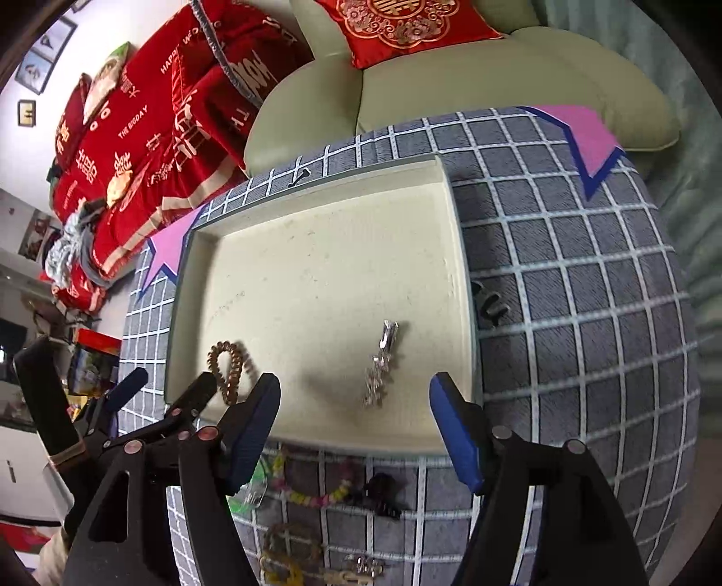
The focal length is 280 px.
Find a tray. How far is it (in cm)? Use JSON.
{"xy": [302, 275], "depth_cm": 24.2}
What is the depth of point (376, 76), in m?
0.479
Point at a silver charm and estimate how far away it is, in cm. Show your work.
Position in the image: (382, 359)
Edge pixels: (370, 406), (387, 320)
Apparent size = √((387 - 370)² + (406 - 320)²) = 88 px
True size ≈ 6.3 cm
Depth = focal length × true size / apparent size = 280 × 6.3 / 88 = 20.0 cm
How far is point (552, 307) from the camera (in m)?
0.160
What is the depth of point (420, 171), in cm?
20.3
